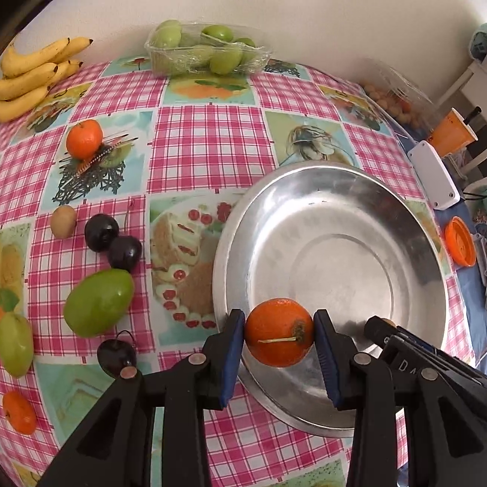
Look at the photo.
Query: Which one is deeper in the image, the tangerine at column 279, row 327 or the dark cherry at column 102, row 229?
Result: The dark cherry.
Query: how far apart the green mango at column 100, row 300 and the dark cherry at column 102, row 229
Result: ~0.05 m.
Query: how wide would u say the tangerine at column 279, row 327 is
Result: ~0.03 m.
